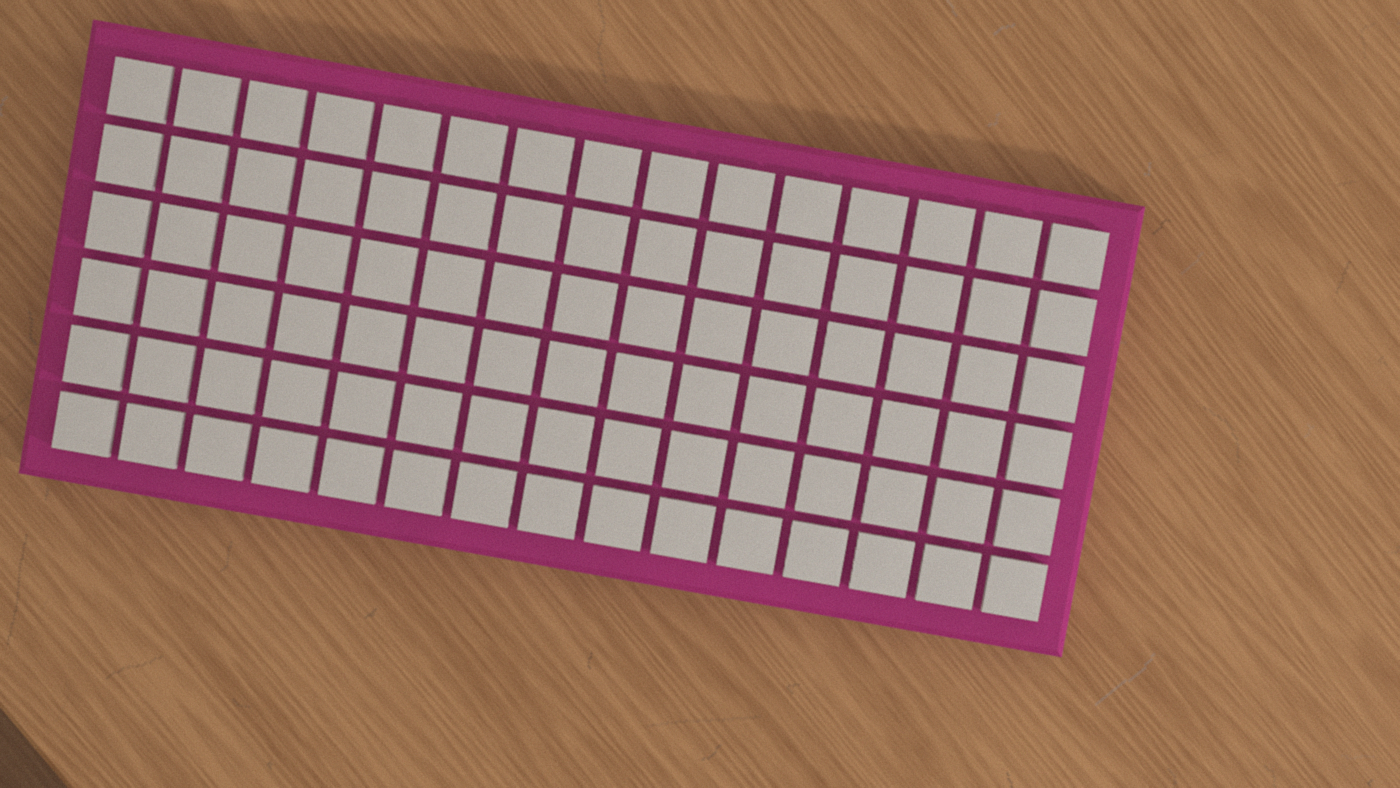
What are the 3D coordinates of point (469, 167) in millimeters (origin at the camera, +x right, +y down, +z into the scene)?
(-64, -63, 588)

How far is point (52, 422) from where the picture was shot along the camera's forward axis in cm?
59.4

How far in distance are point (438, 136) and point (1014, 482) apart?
0.621ft

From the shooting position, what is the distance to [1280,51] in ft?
1.98

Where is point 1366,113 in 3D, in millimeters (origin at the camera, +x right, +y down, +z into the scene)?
(192, -81, 604)

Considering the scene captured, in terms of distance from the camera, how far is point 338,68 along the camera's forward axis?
59.0cm

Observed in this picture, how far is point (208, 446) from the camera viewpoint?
592 mm

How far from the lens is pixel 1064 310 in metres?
0.59

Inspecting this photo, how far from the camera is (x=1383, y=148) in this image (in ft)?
1.98

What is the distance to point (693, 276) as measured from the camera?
0.59m

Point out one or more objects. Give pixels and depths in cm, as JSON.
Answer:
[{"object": "keyboard", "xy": [579, 338], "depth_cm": 59.3}]

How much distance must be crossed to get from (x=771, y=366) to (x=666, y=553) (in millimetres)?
60

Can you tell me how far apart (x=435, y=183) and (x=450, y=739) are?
16.1cm

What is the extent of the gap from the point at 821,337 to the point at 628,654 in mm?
108

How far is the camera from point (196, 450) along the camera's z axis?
592mm
